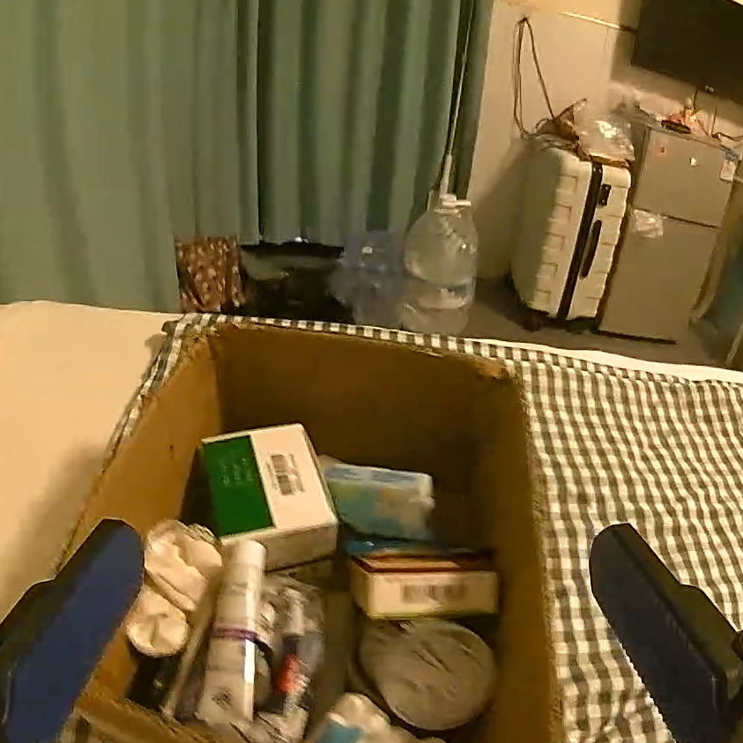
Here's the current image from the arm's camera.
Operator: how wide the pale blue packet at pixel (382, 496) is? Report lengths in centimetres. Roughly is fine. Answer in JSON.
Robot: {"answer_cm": 4}
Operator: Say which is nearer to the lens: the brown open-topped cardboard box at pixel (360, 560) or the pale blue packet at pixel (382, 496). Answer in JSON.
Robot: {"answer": "brown open-topped cardboard box"}
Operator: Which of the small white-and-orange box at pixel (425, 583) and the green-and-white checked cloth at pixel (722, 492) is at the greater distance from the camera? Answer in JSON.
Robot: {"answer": "green-and-white checked cloth"}
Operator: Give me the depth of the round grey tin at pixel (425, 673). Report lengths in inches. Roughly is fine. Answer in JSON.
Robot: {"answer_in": 10}
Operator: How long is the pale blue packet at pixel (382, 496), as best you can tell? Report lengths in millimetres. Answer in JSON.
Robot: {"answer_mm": 67}
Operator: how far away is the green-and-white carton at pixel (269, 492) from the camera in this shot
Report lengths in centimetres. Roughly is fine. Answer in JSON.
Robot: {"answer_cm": 34}
